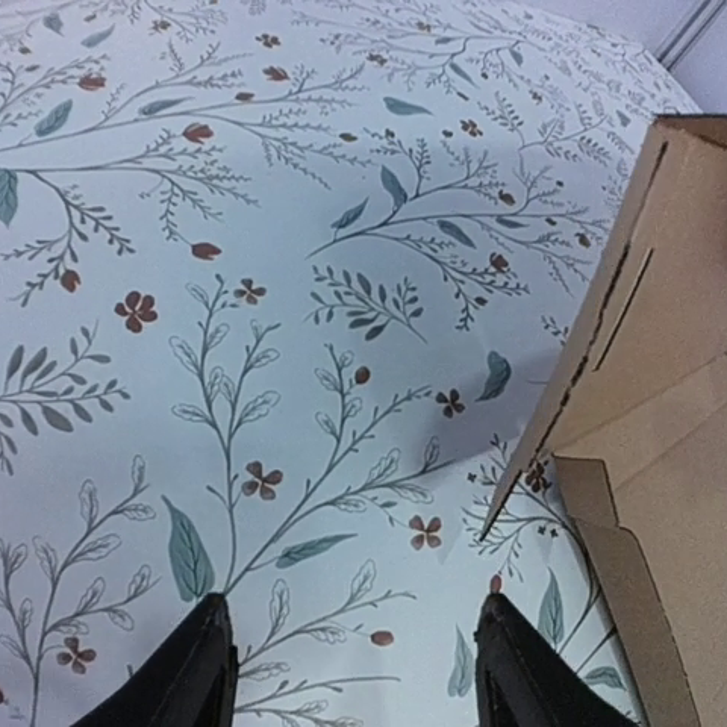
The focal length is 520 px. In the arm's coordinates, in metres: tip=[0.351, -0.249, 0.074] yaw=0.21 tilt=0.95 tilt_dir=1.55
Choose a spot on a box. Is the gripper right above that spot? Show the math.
Box: at (683, 488)
Where the gripper would land: (287, 614)
Error right in the image ≈ 0.204 m
Error up in the image ≈ 0.049 m
Image right, in the arm's axes = (cos(yaw), sin(yaw)) = (cos(0.21), sin(0.21)) = (0.978, 0.208)
Image up, in the arm's axes = (-sin(yaw), cos(yaw)) = (-0.208, 0.978)
Move = error right · image right + error up · image up = 0.204 · (0.978, 0.208) + 0.049 · (-0.208, 0.978) = (0.189, 0.090) m
New position = tip + move = (0.351, -0.249) + (0.189, 0.090) = (0.540, -0.159) m
Distance to move = √(0.189² + 0.090²) = 0.209 m
Lined up (within 0.02 m)? 0.209 ≥ 0.02, so no
